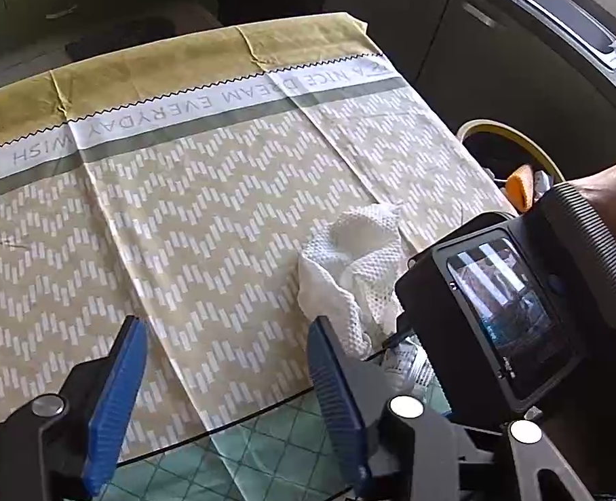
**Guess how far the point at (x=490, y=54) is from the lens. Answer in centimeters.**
Approx. 82.3cm

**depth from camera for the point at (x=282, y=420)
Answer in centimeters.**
Approx. 28.6cm

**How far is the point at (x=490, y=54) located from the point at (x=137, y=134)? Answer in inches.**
Approx. 32.0in

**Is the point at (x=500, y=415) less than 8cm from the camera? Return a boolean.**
False

